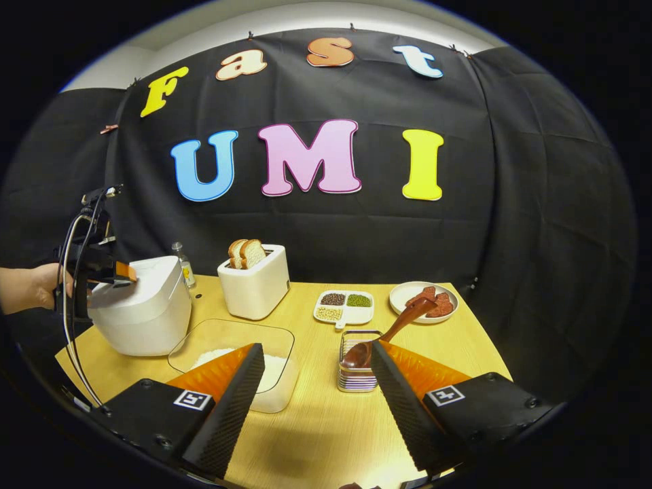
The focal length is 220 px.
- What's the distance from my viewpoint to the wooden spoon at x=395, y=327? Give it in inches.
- 10.8 inches.
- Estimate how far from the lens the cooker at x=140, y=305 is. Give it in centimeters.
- 28.5 centimeters.
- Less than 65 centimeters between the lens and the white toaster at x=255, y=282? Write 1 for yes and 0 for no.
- 1
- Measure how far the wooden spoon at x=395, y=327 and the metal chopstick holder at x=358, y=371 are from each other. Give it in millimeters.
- 96 millimeters.
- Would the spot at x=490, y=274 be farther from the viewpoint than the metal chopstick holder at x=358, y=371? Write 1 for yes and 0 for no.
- 1
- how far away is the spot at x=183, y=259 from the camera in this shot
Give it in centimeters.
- 64.1 centimeters.
